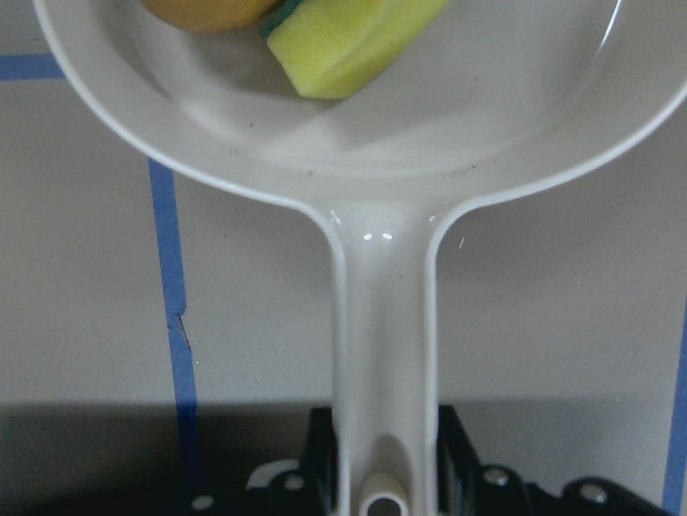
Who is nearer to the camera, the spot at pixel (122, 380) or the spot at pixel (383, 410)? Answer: The spot at pixel (383, 410) is closer to the camera.
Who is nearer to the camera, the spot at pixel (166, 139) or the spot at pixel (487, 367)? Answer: The spot at pixel (166, 139) is closer to the camera.
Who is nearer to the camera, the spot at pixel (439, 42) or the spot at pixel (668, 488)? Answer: The spot at pixel (439, 42) is closer to the camera.
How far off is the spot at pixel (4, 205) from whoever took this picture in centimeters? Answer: 21.9 cm.
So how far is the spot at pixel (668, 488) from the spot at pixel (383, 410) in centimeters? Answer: Somewhere around 18.6 cm.
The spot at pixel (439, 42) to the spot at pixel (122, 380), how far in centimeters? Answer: 20.6 cm or so.
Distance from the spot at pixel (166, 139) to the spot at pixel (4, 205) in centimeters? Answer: 10.1 cm
